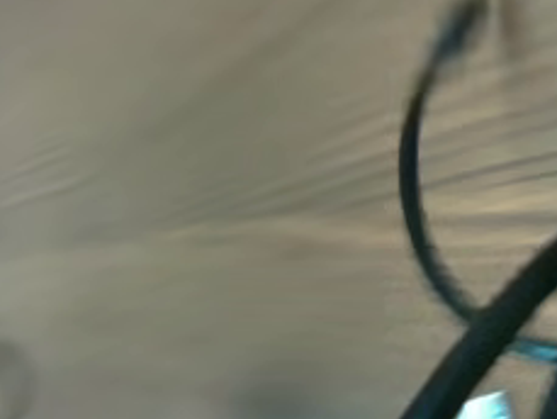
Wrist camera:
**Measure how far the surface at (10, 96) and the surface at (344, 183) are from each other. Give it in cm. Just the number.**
42.7

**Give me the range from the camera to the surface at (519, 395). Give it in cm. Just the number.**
23.0

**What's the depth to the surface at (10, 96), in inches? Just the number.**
25.5

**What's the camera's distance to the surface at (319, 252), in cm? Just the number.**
31.2

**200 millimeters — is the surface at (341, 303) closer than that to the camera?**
No.

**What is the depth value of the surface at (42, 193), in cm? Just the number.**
58.9

